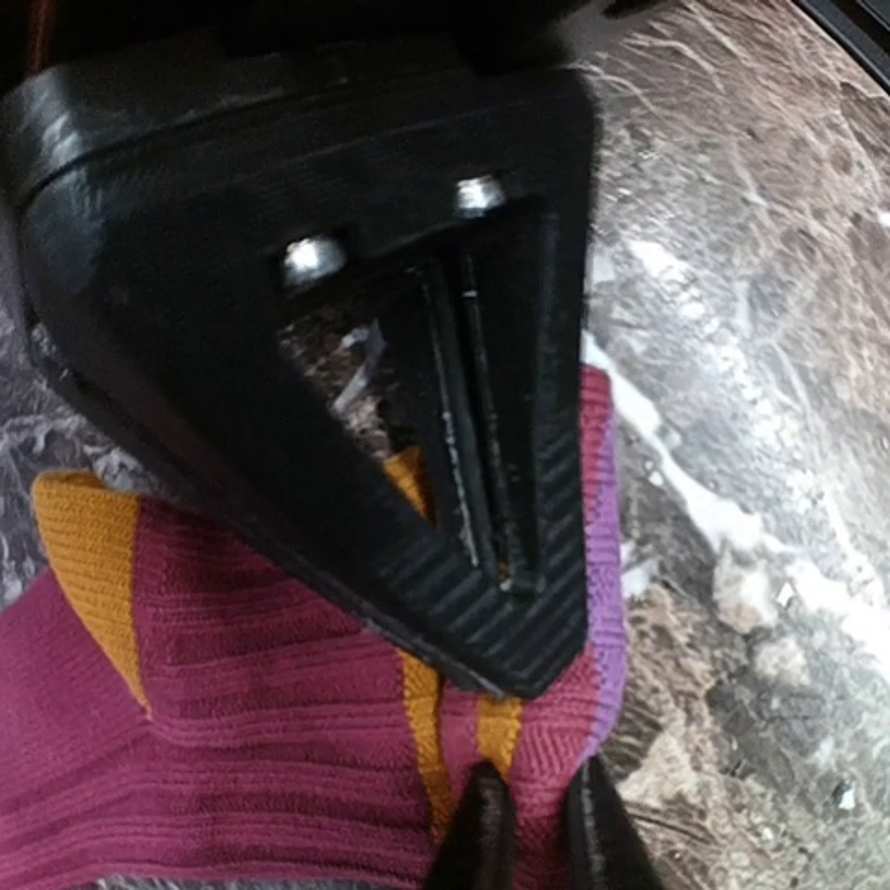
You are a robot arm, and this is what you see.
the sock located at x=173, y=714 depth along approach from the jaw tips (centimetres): 0.8
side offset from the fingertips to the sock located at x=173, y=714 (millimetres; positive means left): +68
